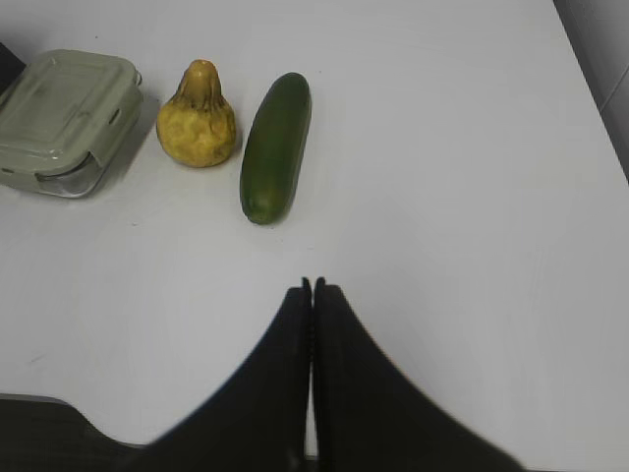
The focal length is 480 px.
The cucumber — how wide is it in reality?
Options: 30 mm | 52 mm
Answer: 52 mm
